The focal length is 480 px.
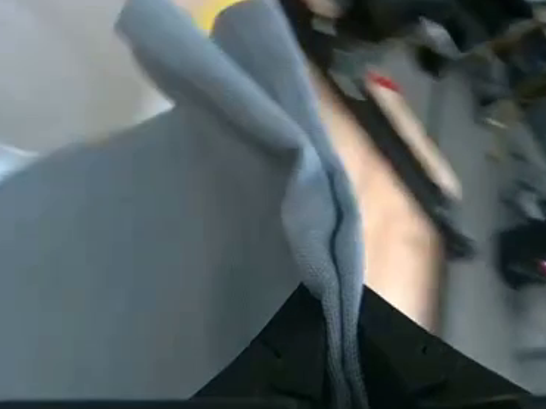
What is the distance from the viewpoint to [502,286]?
3.496m

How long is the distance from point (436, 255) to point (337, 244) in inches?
27.64

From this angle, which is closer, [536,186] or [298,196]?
[298,196]

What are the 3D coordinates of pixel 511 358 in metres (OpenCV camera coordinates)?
(1.654, 1.065, 3.180)

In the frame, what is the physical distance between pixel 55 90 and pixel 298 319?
329 mm

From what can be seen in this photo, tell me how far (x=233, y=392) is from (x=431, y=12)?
0.447 meters

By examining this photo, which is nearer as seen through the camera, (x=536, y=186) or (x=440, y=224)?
(x=440, y=224)

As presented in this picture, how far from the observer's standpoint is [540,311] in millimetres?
3499

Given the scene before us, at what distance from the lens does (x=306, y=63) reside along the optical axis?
2.138 feet

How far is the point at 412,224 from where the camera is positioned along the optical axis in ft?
2.386

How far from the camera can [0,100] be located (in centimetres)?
32.0

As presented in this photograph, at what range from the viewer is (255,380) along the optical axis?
0.204ft

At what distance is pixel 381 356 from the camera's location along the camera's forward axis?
0.224ft

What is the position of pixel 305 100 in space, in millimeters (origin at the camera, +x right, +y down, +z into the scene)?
(8, -25, 115)

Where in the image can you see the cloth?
(298, 180)

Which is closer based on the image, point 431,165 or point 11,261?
point 11,261

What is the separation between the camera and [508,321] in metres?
3.362

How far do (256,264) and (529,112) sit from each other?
16.365 ft
